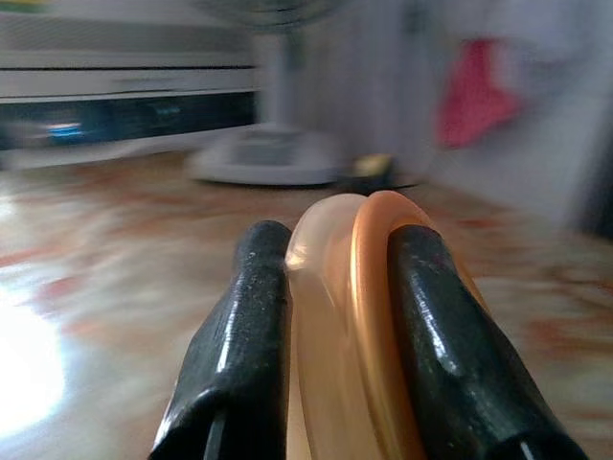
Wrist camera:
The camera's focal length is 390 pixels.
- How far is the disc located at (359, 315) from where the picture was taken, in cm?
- 7.1 centimetres
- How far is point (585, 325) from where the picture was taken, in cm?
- 32.5 centimetres
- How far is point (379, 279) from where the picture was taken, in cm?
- 7.6 centimetres
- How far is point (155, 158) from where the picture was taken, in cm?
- 75.2 centimetres
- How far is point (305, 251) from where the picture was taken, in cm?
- 8.6 centimetres
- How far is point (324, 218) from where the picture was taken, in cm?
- 9.8 centimetres
